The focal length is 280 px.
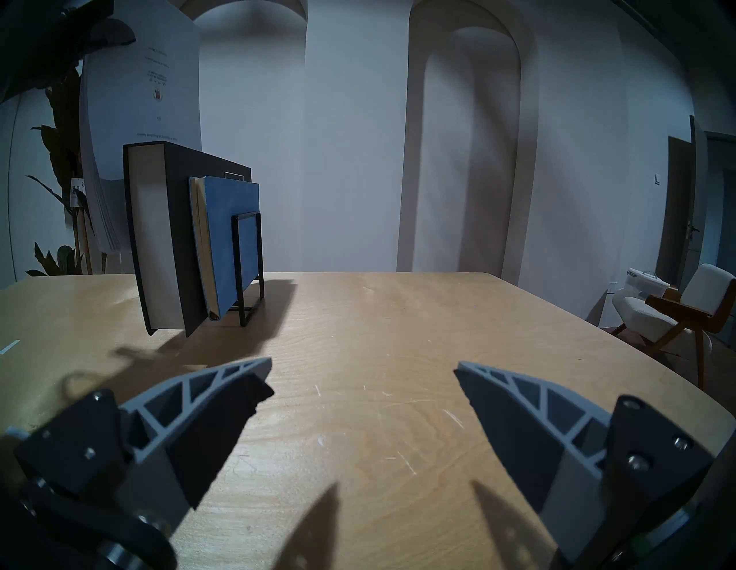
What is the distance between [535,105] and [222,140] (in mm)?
1742

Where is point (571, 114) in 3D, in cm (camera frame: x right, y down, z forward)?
(124.6, -102.2, 142.1)

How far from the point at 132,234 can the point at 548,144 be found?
192.2 centimetres

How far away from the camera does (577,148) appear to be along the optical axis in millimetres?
1486

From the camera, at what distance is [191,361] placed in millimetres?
273

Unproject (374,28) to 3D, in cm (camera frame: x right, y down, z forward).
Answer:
(5.0, -122.8, 116.0)

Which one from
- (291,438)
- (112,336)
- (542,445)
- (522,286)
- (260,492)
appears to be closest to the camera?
(542,445)

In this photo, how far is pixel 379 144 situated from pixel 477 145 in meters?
0.675

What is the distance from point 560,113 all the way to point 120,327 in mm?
2111

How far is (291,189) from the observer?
149.3 cm

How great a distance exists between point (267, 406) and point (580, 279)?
2184 mm

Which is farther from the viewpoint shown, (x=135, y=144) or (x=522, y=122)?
(x=522, y=122)

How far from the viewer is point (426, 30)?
4.433 ft

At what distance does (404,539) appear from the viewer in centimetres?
12.6

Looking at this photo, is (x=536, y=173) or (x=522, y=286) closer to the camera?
(x=536, y=173)

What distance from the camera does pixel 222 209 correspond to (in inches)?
11.27

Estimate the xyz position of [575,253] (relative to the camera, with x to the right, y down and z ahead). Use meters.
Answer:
(1.385, -0.202, 1.684)

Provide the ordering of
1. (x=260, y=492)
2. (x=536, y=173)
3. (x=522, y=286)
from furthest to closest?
(x=522, y=286) → (x=536, y=173) → (x=260, y=492)

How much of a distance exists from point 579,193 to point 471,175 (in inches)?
27.69

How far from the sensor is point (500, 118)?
155.4cm

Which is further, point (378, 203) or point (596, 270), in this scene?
point (596, 270)

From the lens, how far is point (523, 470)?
2.86 inches

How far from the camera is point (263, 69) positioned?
129.6cm
